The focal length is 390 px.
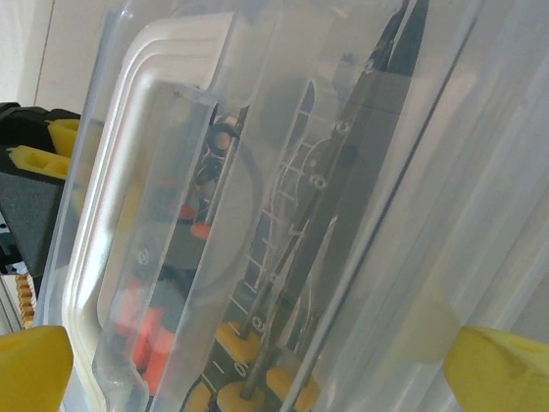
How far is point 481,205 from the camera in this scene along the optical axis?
138 millimetres

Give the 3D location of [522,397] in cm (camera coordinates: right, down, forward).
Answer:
(4.7, 3.6, 7.4)

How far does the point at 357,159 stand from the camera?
0.521 feet

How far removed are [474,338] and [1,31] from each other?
0.720m

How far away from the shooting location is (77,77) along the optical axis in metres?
0.478

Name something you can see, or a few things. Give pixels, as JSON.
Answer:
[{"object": "case", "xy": [270, 219]}]

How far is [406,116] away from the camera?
5.95 inches

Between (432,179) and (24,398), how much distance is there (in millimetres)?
135

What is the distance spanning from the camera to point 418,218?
140 millimetres

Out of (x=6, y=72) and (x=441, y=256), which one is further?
(x=6, y=72)

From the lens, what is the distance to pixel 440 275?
135 millimetres

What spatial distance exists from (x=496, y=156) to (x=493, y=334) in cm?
7.5

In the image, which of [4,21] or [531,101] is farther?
[4,21]

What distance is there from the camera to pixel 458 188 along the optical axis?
138 millimetres

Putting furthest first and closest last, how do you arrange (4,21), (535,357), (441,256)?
(4,21) → (441,256) → (535,357)

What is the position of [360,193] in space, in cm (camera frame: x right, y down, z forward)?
(3.4, -0.5, 15.5)

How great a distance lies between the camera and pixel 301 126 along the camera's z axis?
17.7cm

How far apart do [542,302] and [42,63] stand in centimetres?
69.3
